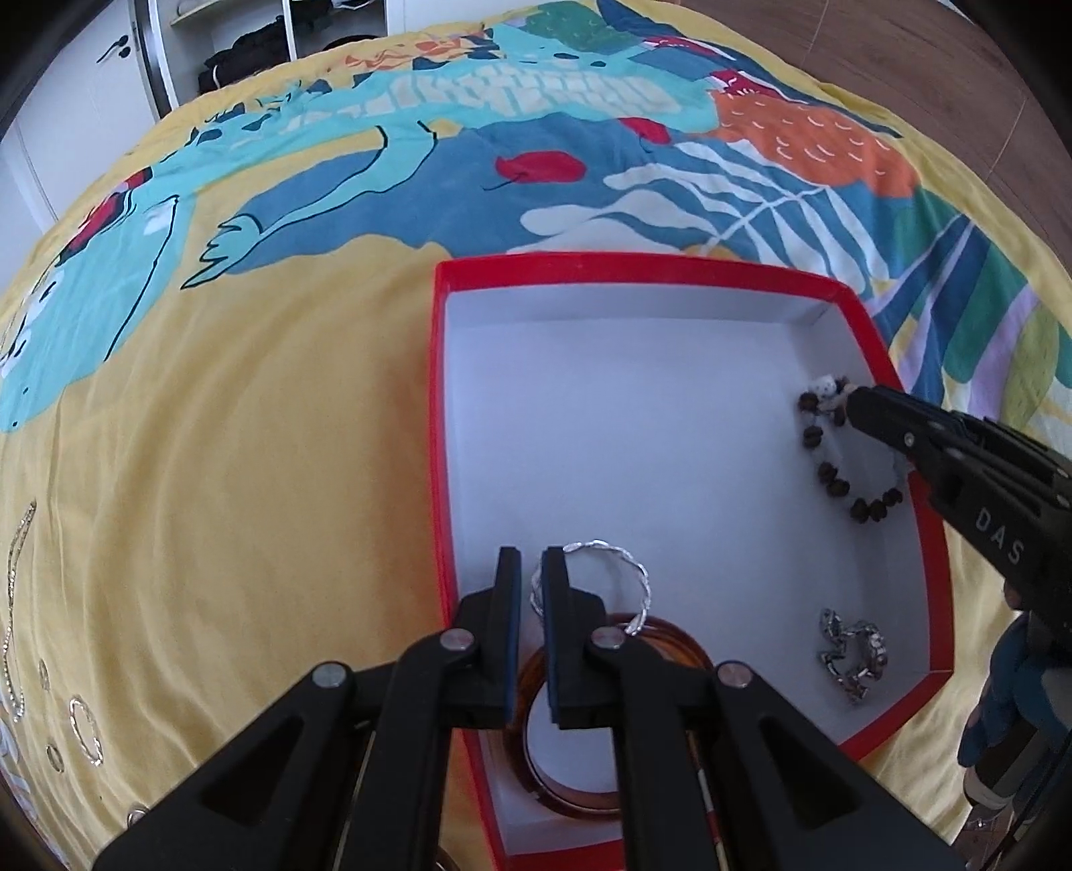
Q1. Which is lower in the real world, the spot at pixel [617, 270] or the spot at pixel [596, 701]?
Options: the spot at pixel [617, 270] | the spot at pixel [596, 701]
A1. the spot at pixel [617, 270]

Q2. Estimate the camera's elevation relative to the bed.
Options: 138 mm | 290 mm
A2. 138 mm

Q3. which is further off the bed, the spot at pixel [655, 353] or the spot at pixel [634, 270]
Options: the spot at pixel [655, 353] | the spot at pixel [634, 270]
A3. the spot at pixel [634, 270]

